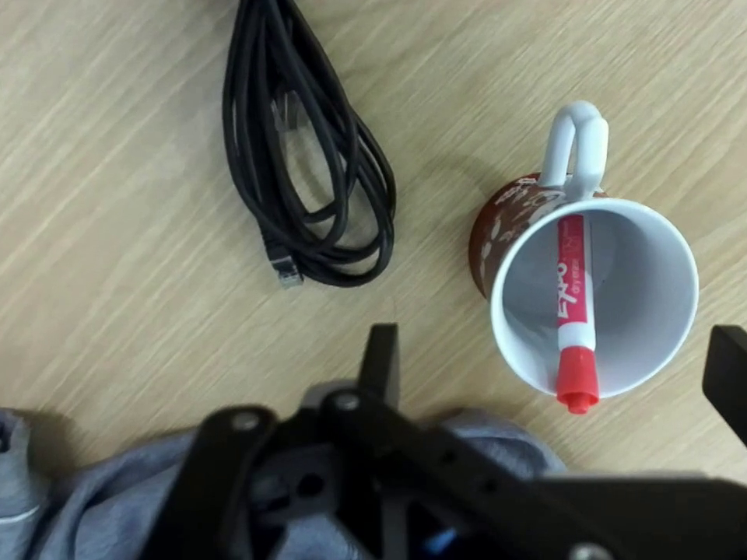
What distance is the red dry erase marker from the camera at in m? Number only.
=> 0.241
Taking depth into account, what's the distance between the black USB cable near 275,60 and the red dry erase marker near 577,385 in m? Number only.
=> 0.189
